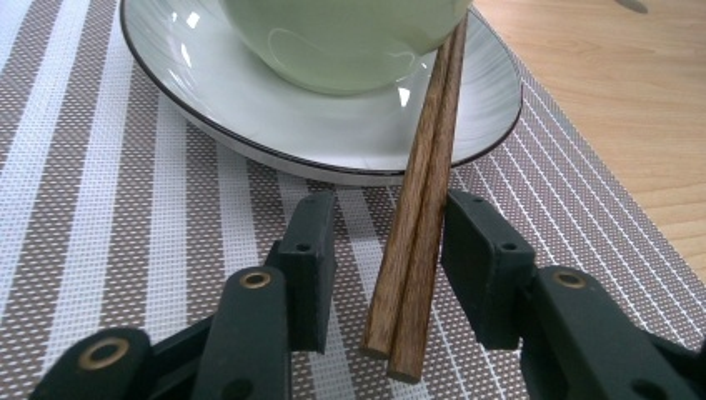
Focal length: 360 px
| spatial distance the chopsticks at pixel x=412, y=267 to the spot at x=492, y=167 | 119 mm |
